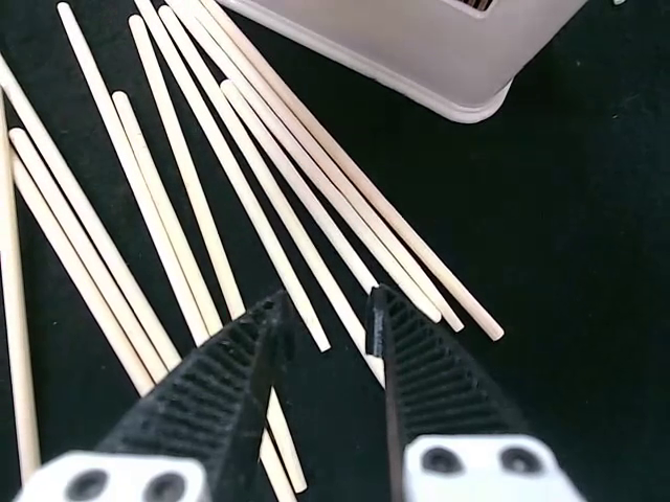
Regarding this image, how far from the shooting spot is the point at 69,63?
0.19 meters

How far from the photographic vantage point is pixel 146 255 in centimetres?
17.8

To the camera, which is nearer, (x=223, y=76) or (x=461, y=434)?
(x=461, y=434)

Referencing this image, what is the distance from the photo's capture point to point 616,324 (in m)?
0.19

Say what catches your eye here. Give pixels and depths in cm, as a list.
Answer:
- basket (418,52): 17.4 cm
- loose sticks (190,178): 18.2 cm

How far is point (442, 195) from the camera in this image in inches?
7.56

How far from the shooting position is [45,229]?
0.580ft

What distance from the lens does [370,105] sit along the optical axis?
0.645 feet

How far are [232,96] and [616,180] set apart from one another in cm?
16.1

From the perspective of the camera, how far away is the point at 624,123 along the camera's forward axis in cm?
20.3

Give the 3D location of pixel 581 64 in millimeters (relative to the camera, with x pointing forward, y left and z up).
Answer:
(207, -110, 79)

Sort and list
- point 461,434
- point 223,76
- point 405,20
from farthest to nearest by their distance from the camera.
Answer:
point 223,76, point 405,20, point 461,434

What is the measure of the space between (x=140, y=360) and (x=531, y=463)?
0.14 meters

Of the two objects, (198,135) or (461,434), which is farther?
(198,135)

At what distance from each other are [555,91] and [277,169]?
0.405 feet

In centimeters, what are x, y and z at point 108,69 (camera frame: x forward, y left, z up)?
(19.0, 8.8, 7.0)

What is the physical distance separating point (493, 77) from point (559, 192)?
0.06 m

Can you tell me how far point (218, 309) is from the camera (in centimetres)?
17.6
